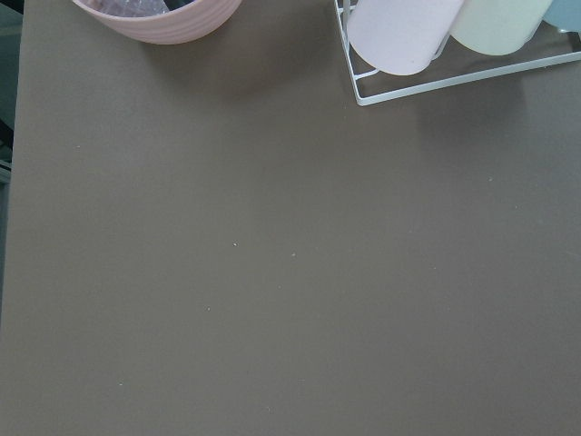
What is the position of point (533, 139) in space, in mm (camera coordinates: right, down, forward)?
(227, -76, 394)

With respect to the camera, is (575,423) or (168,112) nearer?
(575,423)

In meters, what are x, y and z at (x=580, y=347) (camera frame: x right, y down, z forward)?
(0.246, 0.108, 0.357)

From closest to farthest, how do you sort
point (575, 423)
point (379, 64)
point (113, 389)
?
point (379, 64) < point (575, 423) < point (113, 389)

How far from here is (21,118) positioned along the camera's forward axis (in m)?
0.46

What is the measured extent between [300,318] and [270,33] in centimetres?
29.4

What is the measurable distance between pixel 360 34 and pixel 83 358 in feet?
1.24

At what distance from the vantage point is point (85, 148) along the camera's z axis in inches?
17.39

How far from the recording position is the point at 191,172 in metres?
0.42

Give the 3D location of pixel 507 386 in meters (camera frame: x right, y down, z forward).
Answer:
(0.184, 0.141, 0.357)

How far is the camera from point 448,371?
0.36 metres

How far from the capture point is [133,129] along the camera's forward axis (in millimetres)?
440

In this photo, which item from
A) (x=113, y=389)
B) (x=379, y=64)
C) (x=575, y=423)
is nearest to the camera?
(x=379, y=64)

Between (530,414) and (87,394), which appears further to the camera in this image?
(87,394)

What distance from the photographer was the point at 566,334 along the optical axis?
36.0 cm

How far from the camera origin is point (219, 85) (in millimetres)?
439

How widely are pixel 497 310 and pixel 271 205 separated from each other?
0.732 ft

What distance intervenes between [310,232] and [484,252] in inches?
6.23

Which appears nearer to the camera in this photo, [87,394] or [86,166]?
[87,394]

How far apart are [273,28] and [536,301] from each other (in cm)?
36.7

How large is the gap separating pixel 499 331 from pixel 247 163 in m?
0.28

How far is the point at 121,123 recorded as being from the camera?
0.44 meters

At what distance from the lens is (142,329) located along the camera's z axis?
400mm
